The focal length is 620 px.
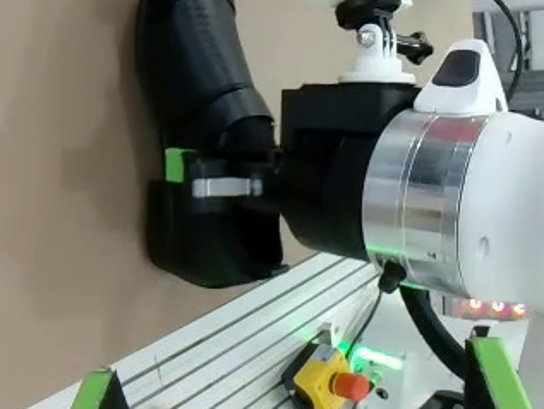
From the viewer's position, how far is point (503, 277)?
0.240 metres

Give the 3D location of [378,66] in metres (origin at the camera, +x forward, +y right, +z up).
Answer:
(0.304, 0.053, 0.069)

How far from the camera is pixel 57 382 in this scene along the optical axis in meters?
0.416

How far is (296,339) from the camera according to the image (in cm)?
85.1

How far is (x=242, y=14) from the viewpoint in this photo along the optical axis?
537 mm

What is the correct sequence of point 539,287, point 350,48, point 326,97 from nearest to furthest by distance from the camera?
point 539,287
point 326,97
point 350,48

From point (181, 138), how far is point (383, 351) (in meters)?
0.603

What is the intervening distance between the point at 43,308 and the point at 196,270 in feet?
0.362

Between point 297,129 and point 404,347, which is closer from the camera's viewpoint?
point 297,129

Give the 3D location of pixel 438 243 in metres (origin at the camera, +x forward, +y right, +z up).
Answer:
(0.254, 0.069, -0.016)

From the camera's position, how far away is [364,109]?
11.48 inches

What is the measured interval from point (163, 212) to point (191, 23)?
13.4cm

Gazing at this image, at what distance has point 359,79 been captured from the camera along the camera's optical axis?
12.12 inches

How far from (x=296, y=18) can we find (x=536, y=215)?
423 mm

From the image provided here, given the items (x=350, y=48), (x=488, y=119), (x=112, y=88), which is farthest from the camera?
(x=350, y=48)

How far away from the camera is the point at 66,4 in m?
0.403

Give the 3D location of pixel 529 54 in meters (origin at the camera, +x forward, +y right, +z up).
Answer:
(3.702, 1.648, 0.961)

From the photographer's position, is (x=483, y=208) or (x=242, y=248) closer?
(x=483, y=208)

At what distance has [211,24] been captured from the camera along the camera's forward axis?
0.410 metres

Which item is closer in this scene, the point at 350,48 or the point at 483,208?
the point at 483,208

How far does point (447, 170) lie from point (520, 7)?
2.441 meters

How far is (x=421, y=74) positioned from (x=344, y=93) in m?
0.535

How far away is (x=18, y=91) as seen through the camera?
381 mm
